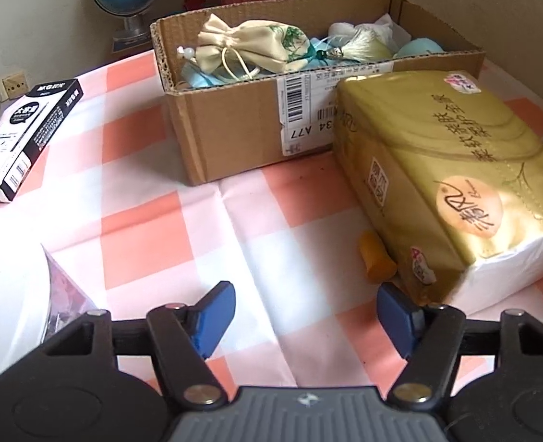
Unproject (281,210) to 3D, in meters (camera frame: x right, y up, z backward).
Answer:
(0.006, 0.006, -0.209)

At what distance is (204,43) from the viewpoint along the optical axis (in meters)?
0.215

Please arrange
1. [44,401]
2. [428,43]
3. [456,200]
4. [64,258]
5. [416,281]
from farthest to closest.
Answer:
[428,43] > [64,258] > [416,281] > [456,200] > [44,401]

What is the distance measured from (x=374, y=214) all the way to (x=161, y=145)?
0.164m

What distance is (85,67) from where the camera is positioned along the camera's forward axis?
1021 millimetres

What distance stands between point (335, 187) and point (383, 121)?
2.52 inches

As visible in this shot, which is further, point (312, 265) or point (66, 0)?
point (66, 0)

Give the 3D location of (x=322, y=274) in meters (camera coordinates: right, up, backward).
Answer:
(0.026, -0.027, -0.180)

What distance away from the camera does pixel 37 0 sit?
78.2 cm

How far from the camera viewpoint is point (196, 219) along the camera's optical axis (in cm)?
20.9

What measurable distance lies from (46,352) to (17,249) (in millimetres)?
70

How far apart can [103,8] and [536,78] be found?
1024 mm

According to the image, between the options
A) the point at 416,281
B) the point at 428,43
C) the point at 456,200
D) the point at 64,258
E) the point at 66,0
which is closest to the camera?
the point at 456,200

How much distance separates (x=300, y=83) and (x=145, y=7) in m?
0.938

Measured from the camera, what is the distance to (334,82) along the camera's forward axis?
0.191 m

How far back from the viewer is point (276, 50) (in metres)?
0.209

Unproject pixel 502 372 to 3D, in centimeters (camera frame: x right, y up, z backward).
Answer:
(4.7, -3.2, -5.8)

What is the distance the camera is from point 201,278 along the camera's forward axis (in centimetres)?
18.4

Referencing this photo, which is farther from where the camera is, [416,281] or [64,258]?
[64,258]

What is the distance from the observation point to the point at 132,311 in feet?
0.572

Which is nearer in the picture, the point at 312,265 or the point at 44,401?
the point at 44,401

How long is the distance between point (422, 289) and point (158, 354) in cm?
11.9

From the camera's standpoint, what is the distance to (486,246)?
0.114 meters
